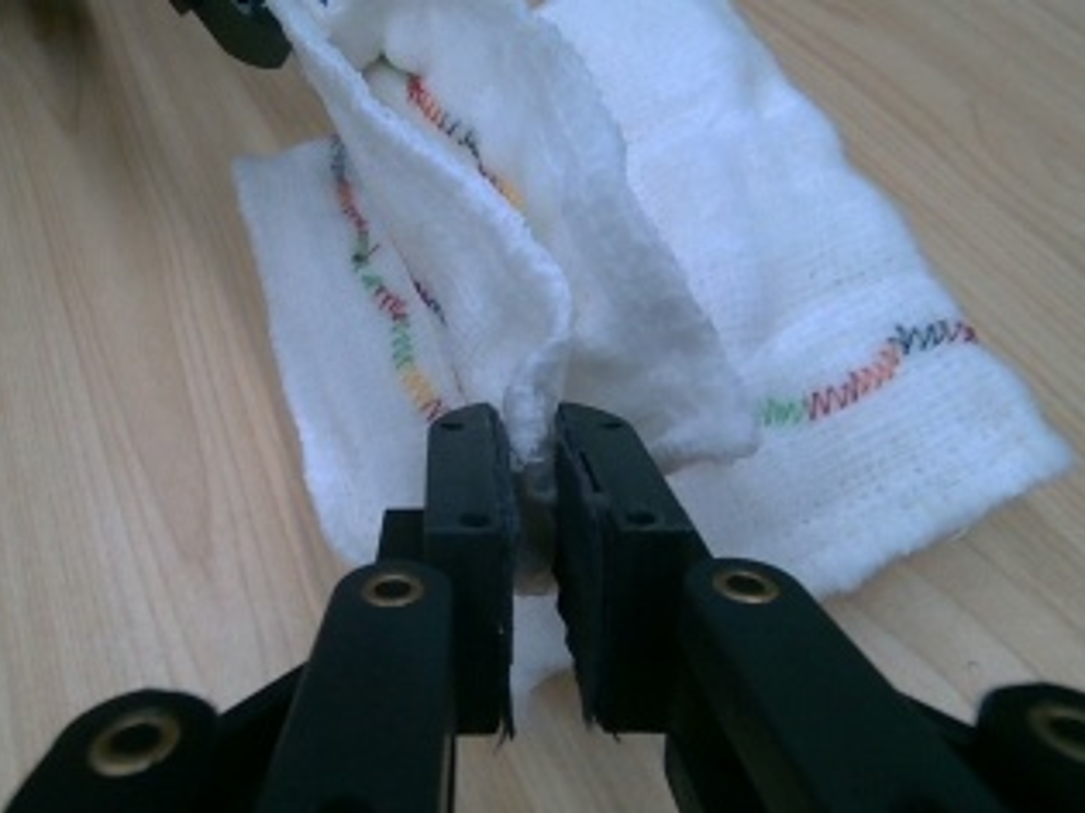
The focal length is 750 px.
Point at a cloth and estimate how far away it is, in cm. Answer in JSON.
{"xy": [590, 232], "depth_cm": 9.6}
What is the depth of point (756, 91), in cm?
15.3
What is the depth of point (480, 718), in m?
0.074
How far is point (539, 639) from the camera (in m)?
0.117
